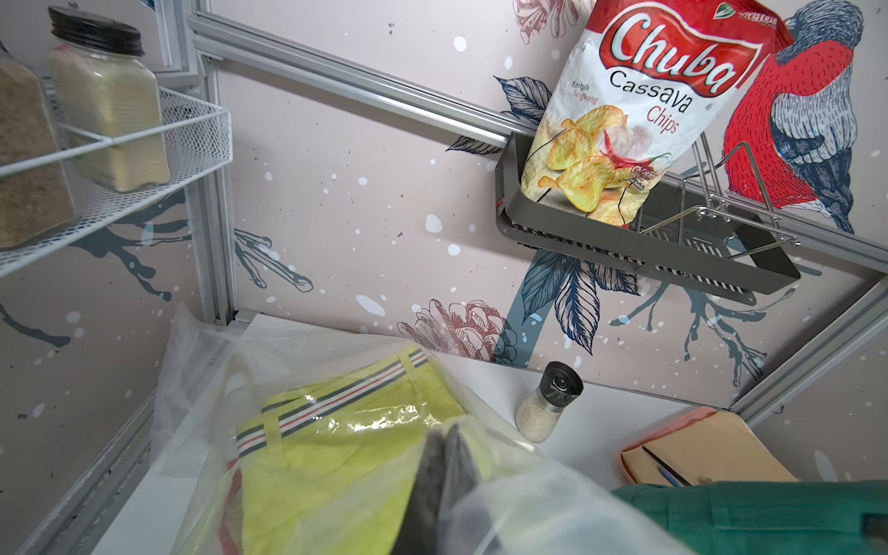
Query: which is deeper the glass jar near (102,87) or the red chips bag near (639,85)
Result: red chips bag
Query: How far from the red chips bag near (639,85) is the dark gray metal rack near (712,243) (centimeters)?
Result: 33.6
